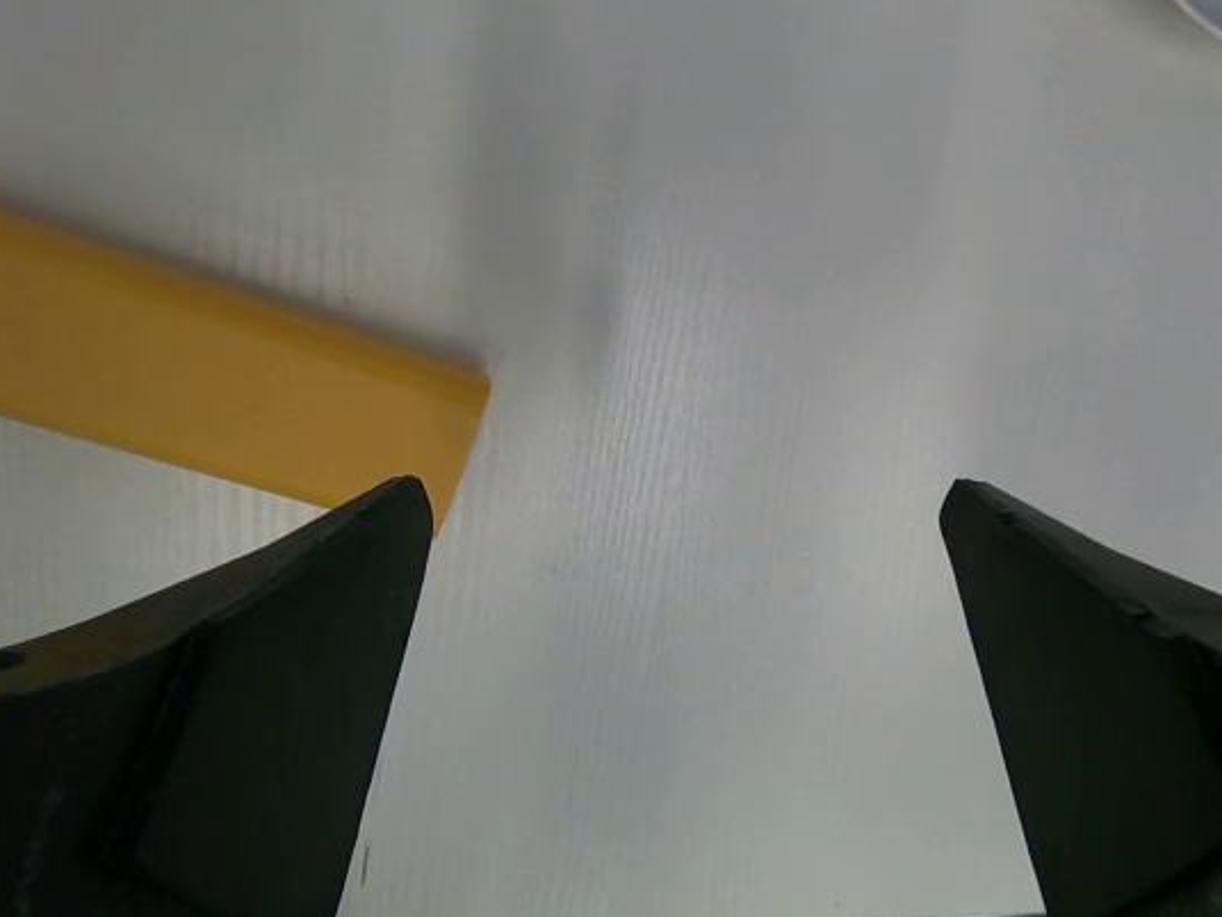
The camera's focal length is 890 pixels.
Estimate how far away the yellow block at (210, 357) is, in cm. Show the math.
Real size ≈ 5.2 cm
Opposite edges: (175, 464), (233, 288)
Size in the image = sqrt((233 - 175)^2 + (464 - 288)^2) = 185 px
Depth = focal length * real size / size in the image = 890 * 5.2 / 185 = 25.0 cm
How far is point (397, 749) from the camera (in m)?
0.300
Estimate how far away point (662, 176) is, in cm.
28.7
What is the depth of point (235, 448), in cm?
25.1
